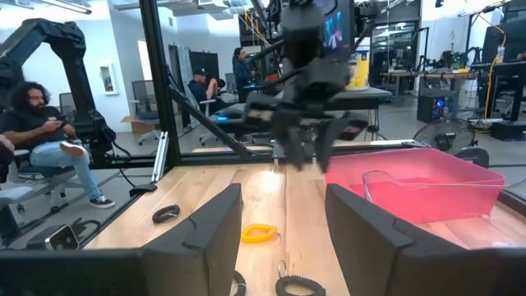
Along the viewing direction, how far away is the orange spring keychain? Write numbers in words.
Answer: forty-four centimetres
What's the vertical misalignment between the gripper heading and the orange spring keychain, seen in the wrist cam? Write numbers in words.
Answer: down: twenty-two centimetres
